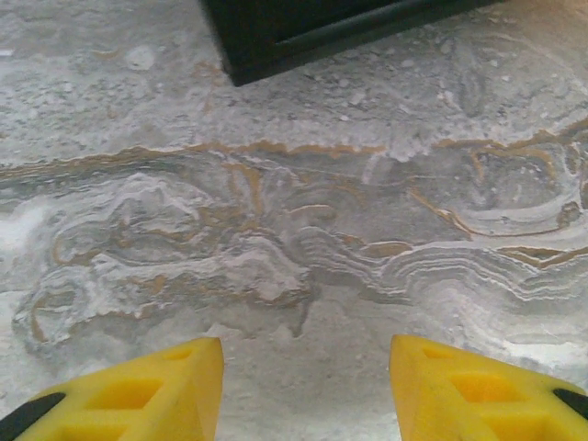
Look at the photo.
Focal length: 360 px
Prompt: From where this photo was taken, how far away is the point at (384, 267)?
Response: 12.5cm

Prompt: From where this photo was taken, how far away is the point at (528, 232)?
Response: 12.5cm

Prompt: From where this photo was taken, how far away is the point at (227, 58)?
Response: 9.7cm

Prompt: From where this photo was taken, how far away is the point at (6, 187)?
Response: 13.1cm

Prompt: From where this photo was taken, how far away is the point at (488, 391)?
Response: 7.0cm

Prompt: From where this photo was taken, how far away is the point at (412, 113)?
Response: 13.0cm

